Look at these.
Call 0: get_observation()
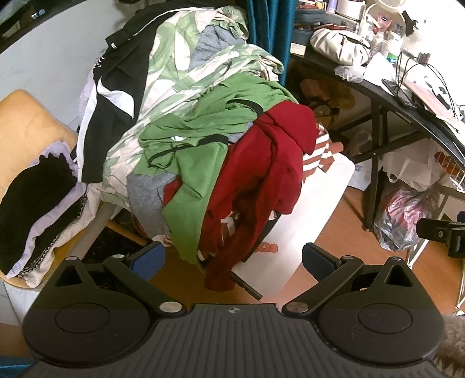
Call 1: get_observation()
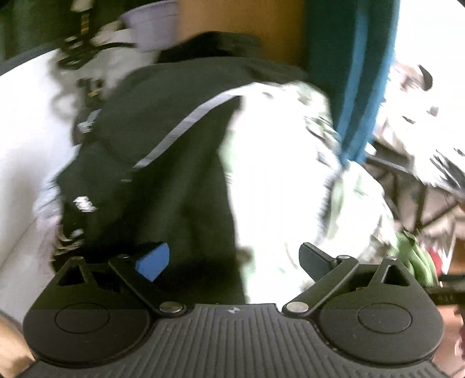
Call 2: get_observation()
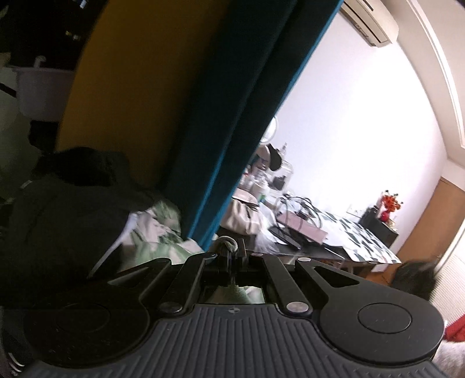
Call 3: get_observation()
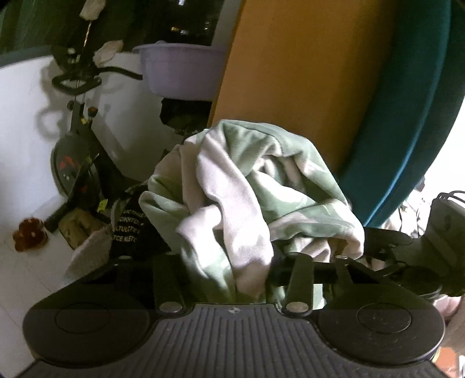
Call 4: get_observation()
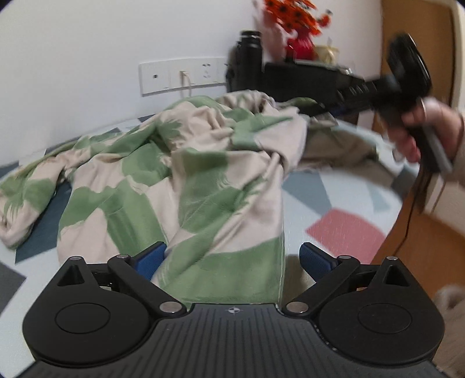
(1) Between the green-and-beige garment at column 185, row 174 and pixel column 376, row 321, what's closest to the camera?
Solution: Pixel column 376, row 321
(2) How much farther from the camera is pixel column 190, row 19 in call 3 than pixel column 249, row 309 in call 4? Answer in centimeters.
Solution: 77.8 centimetres
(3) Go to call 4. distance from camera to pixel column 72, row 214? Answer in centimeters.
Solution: Approximately 17.6 centimetres
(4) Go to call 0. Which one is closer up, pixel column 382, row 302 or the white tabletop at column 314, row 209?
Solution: Pixel column 382, row 302
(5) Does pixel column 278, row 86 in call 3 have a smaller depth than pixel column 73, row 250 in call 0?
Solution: Yes
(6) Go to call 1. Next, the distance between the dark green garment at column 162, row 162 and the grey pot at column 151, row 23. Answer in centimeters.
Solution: Approximately 65.0 centimetres
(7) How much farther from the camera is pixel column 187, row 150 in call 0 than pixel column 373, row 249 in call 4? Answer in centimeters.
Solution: 26.7 centimetres
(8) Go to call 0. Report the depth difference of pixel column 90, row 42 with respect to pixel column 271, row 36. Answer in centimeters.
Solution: Approximately 60.7 centimetres
